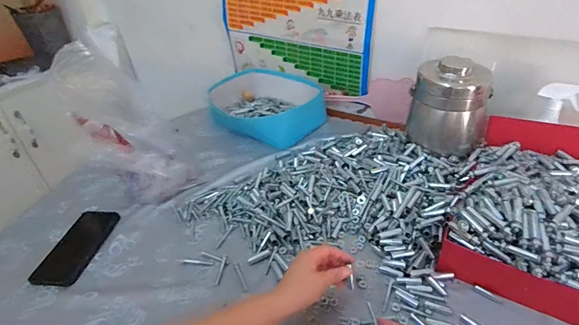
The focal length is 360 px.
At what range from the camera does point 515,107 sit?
851mm

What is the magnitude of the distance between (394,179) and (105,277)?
0.549 m

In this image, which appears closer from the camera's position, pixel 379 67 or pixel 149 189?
pixel 149 189

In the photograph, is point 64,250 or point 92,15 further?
point 92,15

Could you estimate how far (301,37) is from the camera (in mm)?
1014

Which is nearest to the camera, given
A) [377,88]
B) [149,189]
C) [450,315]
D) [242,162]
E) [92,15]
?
[450,315]

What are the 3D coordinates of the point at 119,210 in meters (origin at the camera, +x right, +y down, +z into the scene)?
(-0.350, 0.100, 0.783)

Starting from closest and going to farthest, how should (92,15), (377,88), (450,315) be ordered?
(450,315) → (377,88) → (92,15)

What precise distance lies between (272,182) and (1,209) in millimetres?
1231

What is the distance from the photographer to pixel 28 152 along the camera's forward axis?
1.356 m

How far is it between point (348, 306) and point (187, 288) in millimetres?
265

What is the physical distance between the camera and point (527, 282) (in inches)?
21.02

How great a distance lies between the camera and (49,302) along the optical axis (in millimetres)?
601

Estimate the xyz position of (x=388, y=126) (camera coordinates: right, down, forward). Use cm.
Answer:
(25.4, -9.2, 90.3)

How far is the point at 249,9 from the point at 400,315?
0.900 meters

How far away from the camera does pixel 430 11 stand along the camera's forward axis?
85.3 centimetres

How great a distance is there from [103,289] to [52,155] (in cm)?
102.9

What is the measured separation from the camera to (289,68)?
1075 millimetres

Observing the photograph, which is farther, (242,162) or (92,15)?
(92,15)

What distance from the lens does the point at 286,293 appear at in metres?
0.461

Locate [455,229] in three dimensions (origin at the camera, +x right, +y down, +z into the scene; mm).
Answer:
(258, 104, 535)

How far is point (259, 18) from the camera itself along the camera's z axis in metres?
1.052

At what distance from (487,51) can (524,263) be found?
1.868 ft
